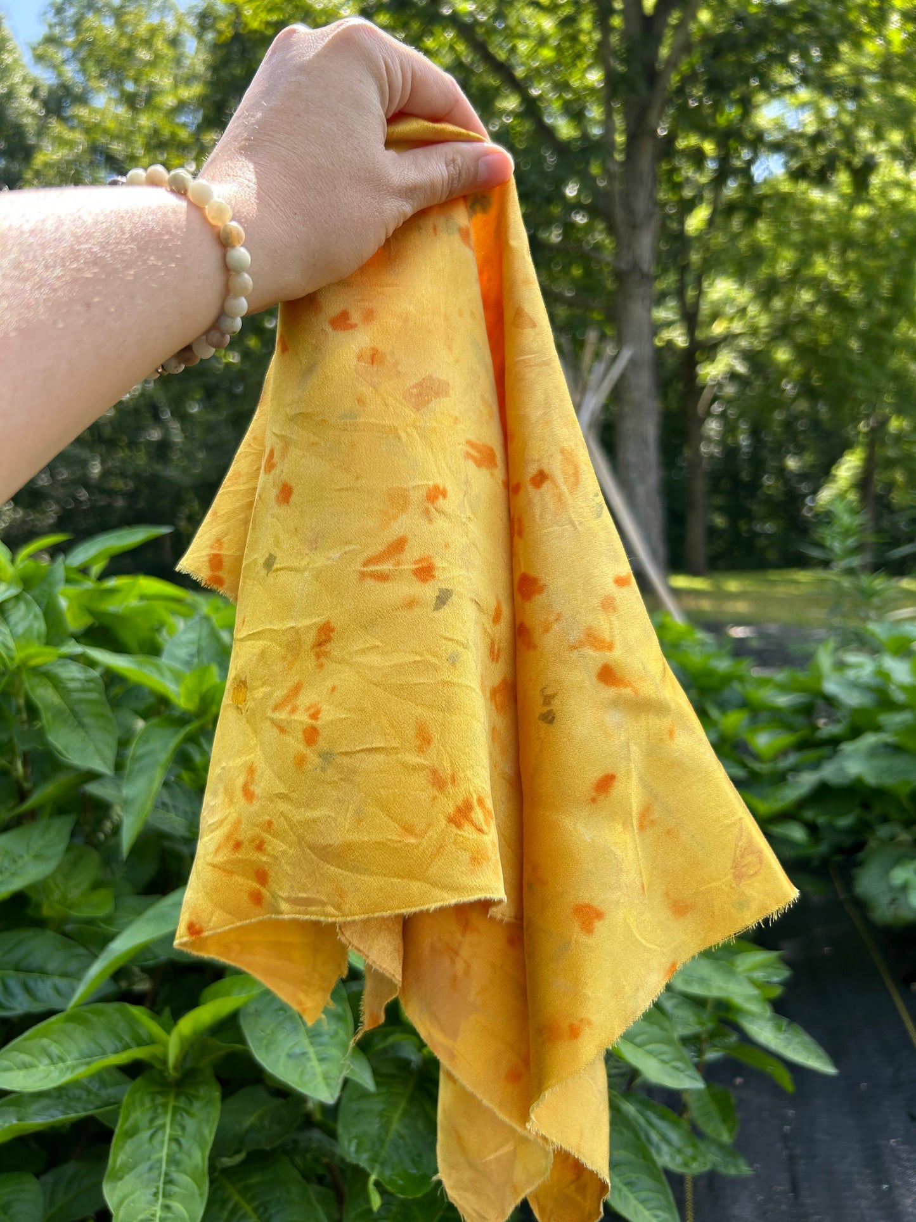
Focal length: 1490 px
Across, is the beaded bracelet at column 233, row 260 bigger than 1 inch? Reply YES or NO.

YES

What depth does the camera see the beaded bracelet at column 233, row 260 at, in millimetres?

519 millimetres

